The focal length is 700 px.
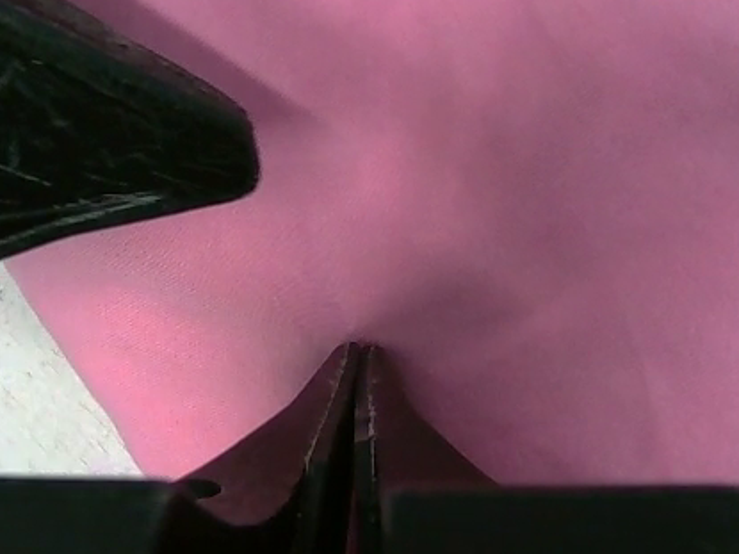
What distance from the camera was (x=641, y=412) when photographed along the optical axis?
12.6 cm

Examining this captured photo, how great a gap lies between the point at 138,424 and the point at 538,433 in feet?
0.304

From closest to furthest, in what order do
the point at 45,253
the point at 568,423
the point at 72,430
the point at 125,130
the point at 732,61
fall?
the point at 125,130
the point at 732,61
the point at 568,423
the point at 45,253
the point at 72,430

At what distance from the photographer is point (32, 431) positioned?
0.651 ft

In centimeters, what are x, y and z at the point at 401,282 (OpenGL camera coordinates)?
(0.6, -0.1, -13.7)

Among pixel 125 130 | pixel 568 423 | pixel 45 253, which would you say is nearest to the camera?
pixel 125 130

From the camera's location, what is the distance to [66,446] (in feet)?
0.637

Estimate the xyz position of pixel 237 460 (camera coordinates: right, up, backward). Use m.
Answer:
(-0.016, -0.022, -0.085)

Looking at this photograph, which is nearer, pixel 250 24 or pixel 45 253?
pixel 250 24

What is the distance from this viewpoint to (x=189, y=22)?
0.459 ft

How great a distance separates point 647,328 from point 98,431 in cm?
14.3

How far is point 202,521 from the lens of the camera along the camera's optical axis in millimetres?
40

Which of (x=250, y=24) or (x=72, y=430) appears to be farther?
(x=72, y=430)

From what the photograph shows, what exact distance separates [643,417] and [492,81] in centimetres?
6.7

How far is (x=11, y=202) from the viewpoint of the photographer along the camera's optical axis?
0.297ft

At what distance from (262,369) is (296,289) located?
0.066 feet

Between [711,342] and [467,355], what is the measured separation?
4.4 centimetres

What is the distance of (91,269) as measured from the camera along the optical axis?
0.160m

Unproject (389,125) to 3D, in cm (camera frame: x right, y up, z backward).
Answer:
(0.4, 2.8, -13.1)

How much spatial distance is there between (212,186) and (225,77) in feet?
0.171

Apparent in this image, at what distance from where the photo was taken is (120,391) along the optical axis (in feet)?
0.538

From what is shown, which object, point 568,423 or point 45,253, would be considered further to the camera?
point 45,253

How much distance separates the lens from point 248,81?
13.9 cm
